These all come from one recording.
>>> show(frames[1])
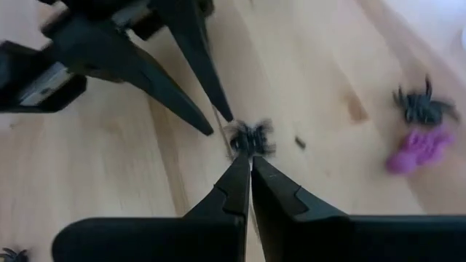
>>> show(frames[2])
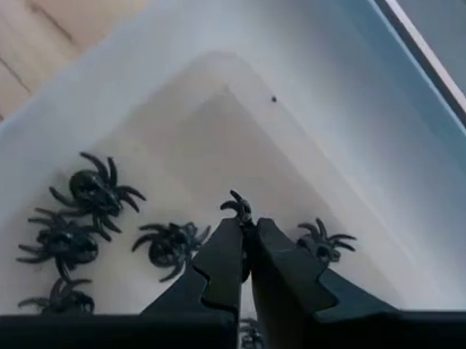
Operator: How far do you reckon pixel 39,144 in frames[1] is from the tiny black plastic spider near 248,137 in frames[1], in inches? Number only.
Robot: 6.5
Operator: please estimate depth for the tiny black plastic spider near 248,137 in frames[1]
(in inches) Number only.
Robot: 6.0
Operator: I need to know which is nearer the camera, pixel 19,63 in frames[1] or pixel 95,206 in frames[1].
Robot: pixel 19,63 in frames[1]
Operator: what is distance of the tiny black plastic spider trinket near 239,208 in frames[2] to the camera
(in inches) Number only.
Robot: 6.1
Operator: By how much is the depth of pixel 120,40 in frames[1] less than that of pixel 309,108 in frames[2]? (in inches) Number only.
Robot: 2.2
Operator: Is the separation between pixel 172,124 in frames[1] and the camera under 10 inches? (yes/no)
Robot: yes
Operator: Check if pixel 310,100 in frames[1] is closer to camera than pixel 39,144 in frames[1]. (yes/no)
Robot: yes
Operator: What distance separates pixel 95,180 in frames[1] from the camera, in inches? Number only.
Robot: 6.5
